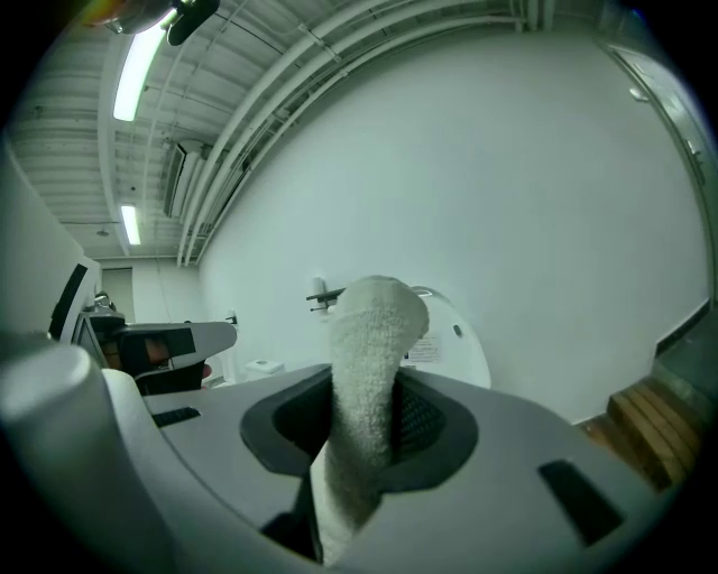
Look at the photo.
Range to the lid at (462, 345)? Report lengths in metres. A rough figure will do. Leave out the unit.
0.50
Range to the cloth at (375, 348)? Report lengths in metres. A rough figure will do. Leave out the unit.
0.08
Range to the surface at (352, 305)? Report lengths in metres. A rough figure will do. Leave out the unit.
0.10
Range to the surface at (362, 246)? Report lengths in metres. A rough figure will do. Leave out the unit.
0.88
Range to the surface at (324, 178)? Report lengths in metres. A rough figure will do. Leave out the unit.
1.00
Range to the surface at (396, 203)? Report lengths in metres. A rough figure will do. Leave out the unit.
0.78
